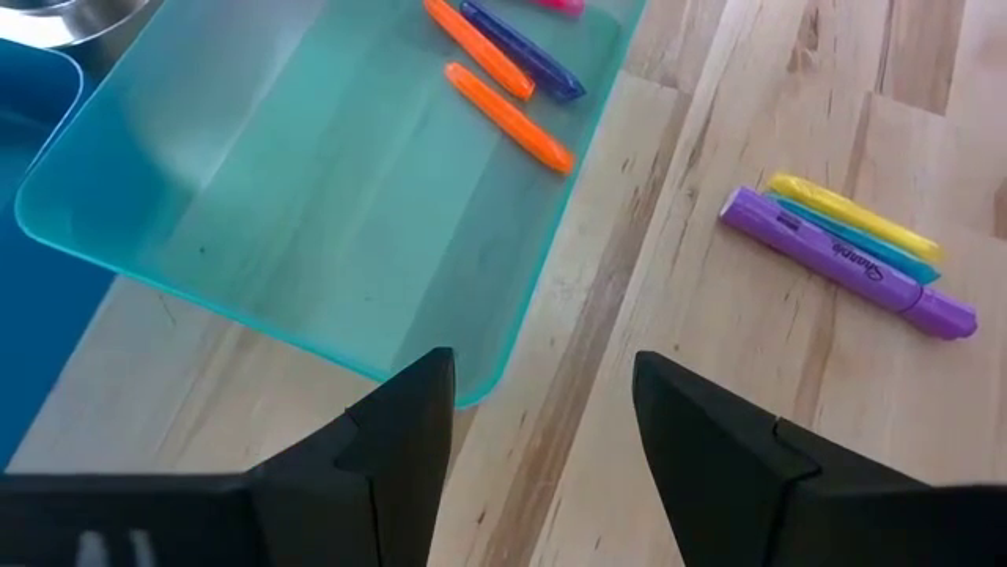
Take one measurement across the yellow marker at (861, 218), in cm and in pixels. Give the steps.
True size ≈ 8.8 cm
Endpoints: (773, 178), (941, 254)
Apparent size = √((941 - 773)² + (254 - 178)²) = 184 px
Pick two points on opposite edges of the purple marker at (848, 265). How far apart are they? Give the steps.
True size ≈ 12.2 cm
Endpoints: (727, 200), (972, 333)
Apparent size = √((972 - 727)² + (333 - 200)²) = 279 px
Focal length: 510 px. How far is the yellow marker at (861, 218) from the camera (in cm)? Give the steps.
Distance from the camera = focal length · true size / apparent size = 510 · 8.8 / 184 = 24.4 cm
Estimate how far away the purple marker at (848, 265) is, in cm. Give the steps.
Distance from the camera = focal length · true size / apparent size = 510 · 12.2 / 279 = 22.3 cm
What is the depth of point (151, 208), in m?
0.235
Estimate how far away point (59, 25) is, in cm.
24.0
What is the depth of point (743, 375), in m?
0.232
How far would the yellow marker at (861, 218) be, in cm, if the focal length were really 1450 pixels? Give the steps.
Distance from the camera = focal length · true size / apparent size = 1450 · 8.8 / 184 = 69.3 cm
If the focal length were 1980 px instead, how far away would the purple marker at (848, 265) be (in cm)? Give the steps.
Distance from the camera = focal length · true size / apparent size = 1980 · 12.2 / 279 = 86.6 cm
